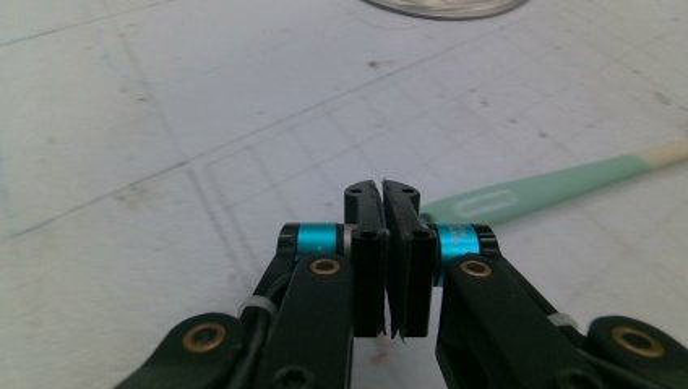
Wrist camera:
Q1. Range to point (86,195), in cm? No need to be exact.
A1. 14 centimeters

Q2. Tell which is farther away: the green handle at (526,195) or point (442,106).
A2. point (442,106)

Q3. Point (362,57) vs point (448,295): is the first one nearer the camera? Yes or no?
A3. no

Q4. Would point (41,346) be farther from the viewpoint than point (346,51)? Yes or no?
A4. no

